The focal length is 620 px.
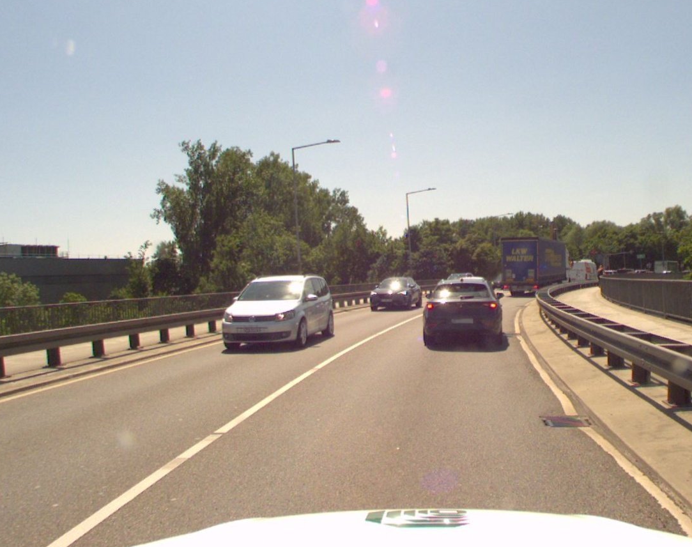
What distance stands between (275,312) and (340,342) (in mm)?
1735

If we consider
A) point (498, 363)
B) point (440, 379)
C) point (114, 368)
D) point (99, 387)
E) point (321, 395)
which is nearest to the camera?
point (321, 395)

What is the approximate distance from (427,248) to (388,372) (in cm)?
6511

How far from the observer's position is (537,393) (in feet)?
25.1

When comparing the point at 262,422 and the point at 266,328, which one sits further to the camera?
the point at 266,328

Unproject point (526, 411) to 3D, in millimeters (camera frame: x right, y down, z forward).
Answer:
(2018, 1510, 6676)

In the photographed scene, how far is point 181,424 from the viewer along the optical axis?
22.0 feet

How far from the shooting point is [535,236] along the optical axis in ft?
133

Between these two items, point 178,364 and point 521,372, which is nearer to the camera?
point 521,372

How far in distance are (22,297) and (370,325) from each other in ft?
208

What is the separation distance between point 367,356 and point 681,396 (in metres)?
6.62

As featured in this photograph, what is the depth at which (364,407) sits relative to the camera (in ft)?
24.3

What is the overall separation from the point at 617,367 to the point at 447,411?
3157 mm

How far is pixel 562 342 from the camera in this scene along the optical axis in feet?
39.4

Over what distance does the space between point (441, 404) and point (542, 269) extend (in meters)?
36.8

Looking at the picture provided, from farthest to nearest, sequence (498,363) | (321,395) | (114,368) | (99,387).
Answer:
1. (114,368)
2. (498,363)
3. (99,387)
4. (321,395)

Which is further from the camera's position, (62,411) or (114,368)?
(114,368)

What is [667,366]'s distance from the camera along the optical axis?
5.59 m

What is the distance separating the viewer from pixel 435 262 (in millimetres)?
74594

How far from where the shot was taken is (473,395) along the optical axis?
25.3 feet

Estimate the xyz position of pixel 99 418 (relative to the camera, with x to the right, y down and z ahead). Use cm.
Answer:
(-272, 161, 729)

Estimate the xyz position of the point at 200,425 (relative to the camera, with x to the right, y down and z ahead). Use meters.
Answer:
(-1.48, 1.57, 6.67)

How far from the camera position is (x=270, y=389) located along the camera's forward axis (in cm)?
861
